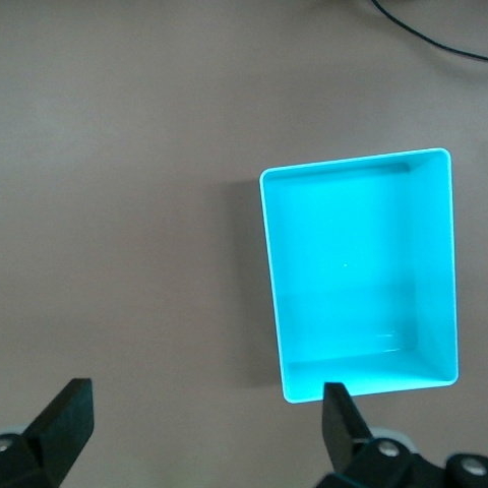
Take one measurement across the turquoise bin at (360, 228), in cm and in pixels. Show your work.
True span ≈ 25.7 cm
Opposite edges: (271, 285), (454, 266)
Apparent span = √((454 − 271)² + (285 − 266)²) = 184 px
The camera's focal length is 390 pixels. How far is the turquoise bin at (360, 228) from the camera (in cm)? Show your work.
Depth = focal length × true span / apparent span = 390 × 25.7 / 184 = 54.5 cm
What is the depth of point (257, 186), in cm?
59.6
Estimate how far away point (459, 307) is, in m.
0.623
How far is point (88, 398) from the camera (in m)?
0.148
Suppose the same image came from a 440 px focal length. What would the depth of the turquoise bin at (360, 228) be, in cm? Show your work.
Depth = focal length × true span / apparent span = 440 × 25.7 / 184 = 61.5 cm
